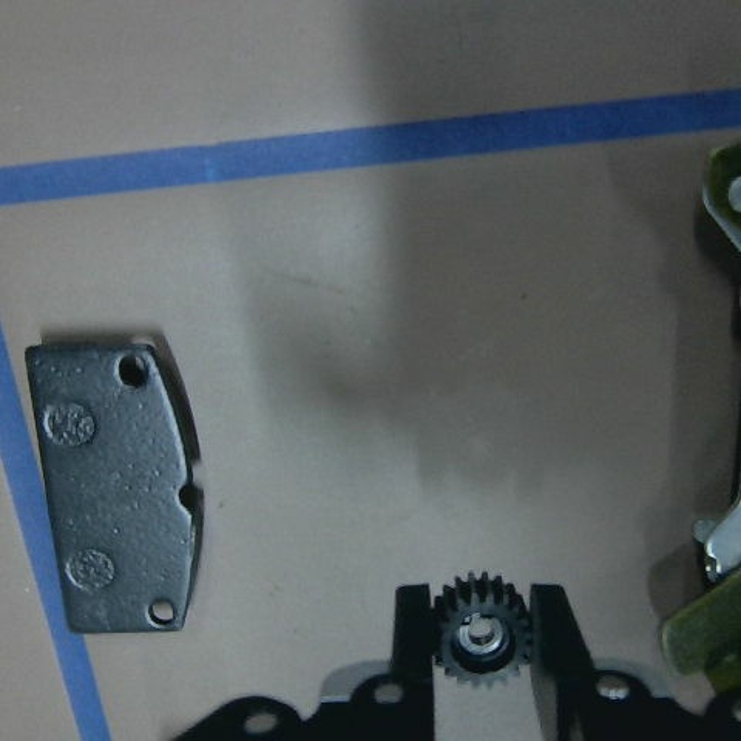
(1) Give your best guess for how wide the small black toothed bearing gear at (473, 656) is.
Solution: 1.7 cm or so.
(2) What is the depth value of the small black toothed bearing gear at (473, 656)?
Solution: The camera is 12.6 cm from the small black toothed bearing gear at (473, 656).
